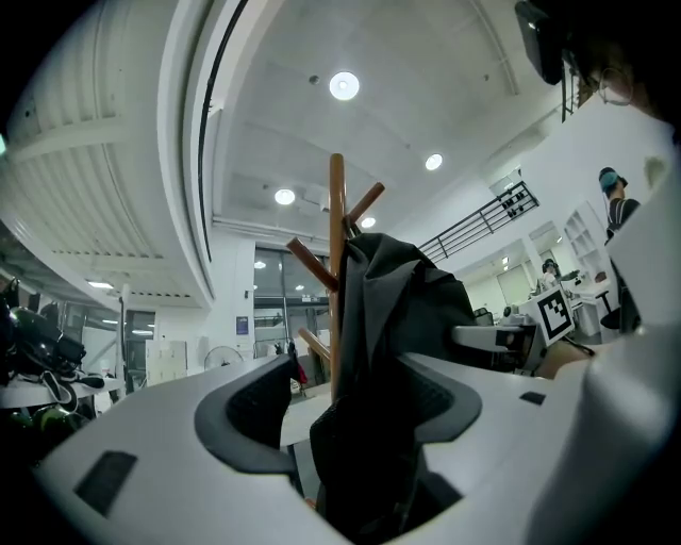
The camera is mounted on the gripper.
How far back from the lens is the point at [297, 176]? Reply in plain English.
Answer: Along the camera's viewing axis, the point at [297, 176] is 434 centimeters out.
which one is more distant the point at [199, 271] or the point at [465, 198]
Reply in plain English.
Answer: Of the point at [199, 271] and the point at [465, 198], the one sitting further away is the point at [465, 198].
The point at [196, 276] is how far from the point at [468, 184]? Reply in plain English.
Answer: The vector from the point at [468, 184] to the point at [196, 276] has a length of 727 centimeters.
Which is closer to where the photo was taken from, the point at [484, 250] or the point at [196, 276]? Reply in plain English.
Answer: Between the point at [484, 250] and the point at [196, 276], the lens is nearest to the point at [196, 276].
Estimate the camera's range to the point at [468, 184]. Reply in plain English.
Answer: The estimated depth of the point at [468, 184] from the camera is 403 centimeters.
